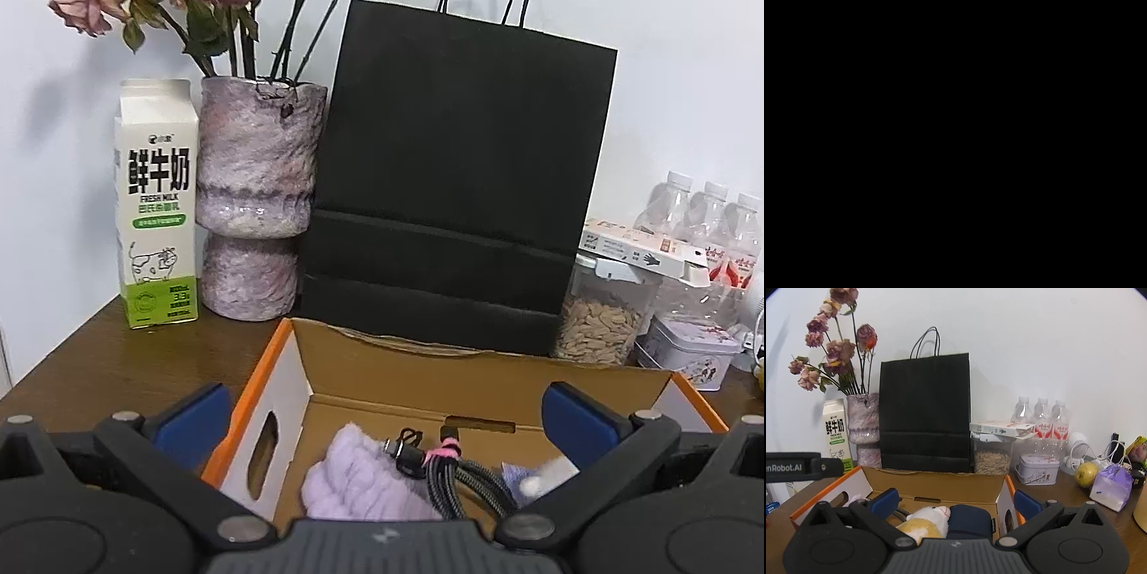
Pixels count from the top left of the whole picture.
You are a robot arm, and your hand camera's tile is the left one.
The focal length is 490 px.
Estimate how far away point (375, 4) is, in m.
0.39
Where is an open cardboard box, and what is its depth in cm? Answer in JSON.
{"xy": [423, 374], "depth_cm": 36.3}
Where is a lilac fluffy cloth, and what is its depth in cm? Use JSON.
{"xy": [358, 479], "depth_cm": 23.2}
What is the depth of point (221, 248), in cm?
46.1
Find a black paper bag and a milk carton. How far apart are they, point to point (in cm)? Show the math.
Black paper bag: pixel (455, 169), depth ≈ 43.0 cm
Milk carton: pixel (157, 203), depth ≈ 40.1 cm
Offset across the image ≈ 26.7 cm
Depth offset = 43.0 − 40.1 = 2.9 cm
Distance = √(offset across the image² + depth offset²) = √(26.7² + 2.9²) = 26.9 cm
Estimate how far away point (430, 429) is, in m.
0.36
